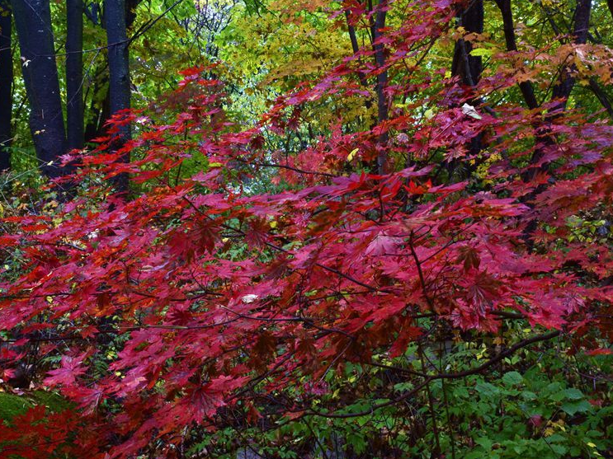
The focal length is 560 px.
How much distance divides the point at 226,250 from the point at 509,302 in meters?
1.22

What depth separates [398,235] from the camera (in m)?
1.65

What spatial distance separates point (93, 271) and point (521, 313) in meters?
1.93

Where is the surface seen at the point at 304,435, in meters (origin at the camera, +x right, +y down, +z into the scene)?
(-0.01, 1.48, 4.01)

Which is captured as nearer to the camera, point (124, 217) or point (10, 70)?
point (124, 217)

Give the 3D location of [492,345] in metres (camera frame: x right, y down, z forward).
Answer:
(1.80, 1.13, 5.28)

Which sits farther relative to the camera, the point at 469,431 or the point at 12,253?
the point at 12,253

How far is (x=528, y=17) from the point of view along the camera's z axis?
35.6ft

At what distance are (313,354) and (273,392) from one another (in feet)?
5.14

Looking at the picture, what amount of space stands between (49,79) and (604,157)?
9.16 m

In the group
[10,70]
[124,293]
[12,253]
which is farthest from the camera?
[10,70]

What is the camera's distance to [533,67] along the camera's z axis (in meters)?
4.24

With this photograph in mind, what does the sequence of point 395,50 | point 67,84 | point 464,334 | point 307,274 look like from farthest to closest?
1. point 67,84
2. point 464,334
3. point 395,50
4. point 307,274

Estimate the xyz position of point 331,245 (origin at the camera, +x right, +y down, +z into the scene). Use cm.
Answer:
(10, 7, 223)

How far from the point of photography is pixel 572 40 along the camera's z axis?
5.97 m

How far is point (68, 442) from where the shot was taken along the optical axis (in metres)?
4.22

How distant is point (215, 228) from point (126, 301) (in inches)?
39.8

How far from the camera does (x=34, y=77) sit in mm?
9476

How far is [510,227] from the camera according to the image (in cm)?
347

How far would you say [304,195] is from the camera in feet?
6.19

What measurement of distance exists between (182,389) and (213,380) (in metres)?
0.28

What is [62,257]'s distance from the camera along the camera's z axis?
12.8 ft

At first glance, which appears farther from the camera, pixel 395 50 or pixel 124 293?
pixel 395 50
